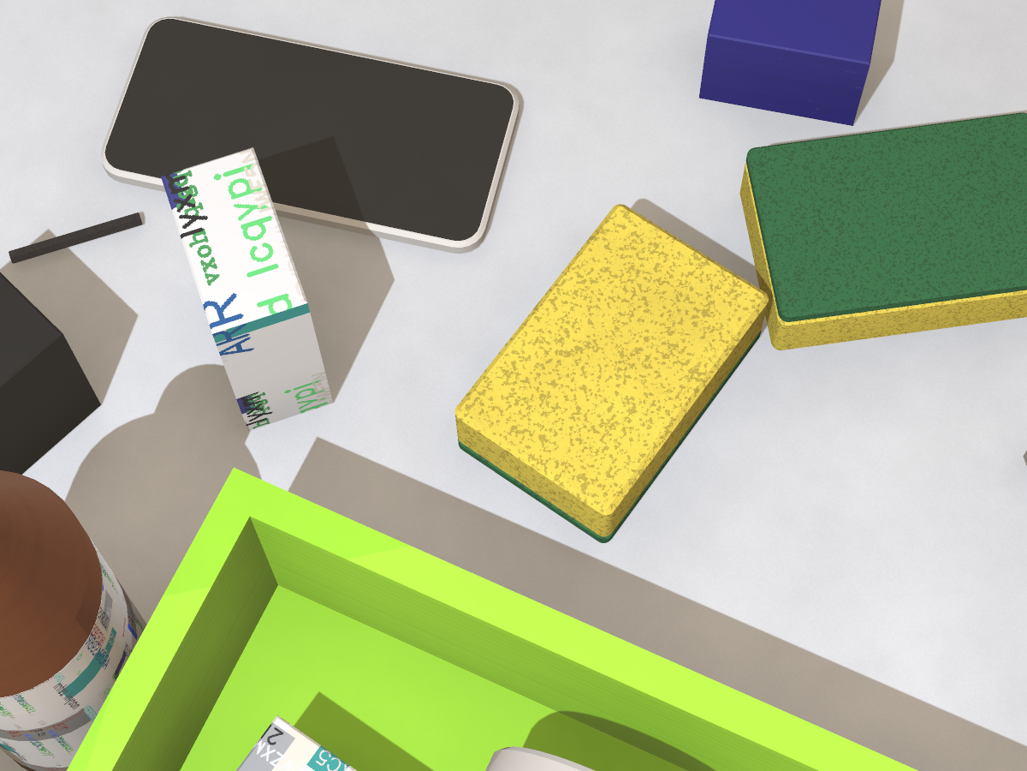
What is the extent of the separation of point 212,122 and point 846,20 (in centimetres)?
23.8

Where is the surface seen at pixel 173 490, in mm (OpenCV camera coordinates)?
(-120, 37, 704)

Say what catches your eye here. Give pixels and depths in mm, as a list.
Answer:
- block [791,56]: 723 mm
- box [249,288]: 640 mm

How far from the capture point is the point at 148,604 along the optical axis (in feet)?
2.258

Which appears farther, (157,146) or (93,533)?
(157,146)

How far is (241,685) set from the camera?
674mm

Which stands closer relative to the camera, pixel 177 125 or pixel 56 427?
pixel 56 427

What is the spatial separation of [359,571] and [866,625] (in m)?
0.180

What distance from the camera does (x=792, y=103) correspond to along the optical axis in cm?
75.1

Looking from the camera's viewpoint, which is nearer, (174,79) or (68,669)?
(68,669)

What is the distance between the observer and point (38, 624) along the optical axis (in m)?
0.539

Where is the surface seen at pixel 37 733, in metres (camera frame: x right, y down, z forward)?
(-0.143, 0.104, 0.599)

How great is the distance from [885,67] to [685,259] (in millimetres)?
131

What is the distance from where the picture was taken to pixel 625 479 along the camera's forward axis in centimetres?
66.9

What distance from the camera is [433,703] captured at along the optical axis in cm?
67.0

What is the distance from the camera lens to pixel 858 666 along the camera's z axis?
676 millimetres

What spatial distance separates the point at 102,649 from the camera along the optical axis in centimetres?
58.1

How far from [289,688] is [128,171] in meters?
0.207
